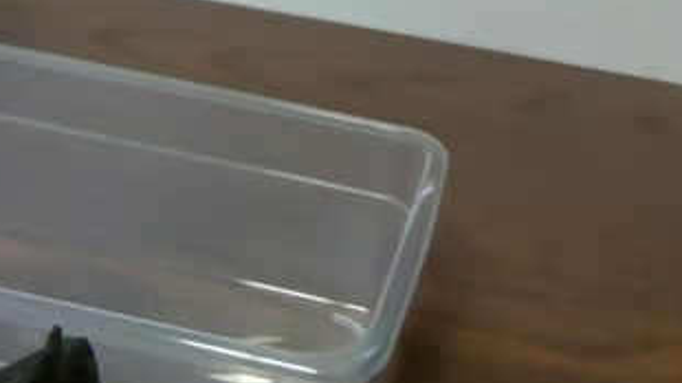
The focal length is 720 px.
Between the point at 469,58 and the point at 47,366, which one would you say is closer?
the point at 47,366

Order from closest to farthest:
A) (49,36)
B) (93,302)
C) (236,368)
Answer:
1. (236,368)
2. (93,302)
3. (49,36)

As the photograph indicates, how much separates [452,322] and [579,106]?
0.855ft

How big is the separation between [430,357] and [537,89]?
29.2 centimetres

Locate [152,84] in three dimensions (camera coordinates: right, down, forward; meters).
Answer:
(-0.078, -0.046, 0.314)

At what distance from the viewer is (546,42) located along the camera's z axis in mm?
580

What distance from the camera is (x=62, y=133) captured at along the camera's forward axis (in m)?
0.34

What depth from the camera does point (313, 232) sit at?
0.33 metres

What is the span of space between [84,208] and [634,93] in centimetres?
41.4

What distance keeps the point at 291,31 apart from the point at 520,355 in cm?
36.4

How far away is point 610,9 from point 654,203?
0.20 metres

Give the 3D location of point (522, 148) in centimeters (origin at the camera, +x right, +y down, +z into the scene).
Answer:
(12.3, -2.9, 47.0)

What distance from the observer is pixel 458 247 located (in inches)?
15.15

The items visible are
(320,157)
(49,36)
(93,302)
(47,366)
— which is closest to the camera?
(47,366)

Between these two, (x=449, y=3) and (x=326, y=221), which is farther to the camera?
(x=449, y=3)

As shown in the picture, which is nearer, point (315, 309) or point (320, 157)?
point (320, 157)

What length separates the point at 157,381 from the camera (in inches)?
8.48

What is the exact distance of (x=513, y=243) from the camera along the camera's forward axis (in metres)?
0.39

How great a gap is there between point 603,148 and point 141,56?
33.8 centimetres

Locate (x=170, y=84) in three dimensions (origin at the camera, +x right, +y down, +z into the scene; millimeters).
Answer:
(-71, -46, 314)

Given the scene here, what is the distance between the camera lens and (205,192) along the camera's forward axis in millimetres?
337

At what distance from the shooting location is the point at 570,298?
0.36 meters

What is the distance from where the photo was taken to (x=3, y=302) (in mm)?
223
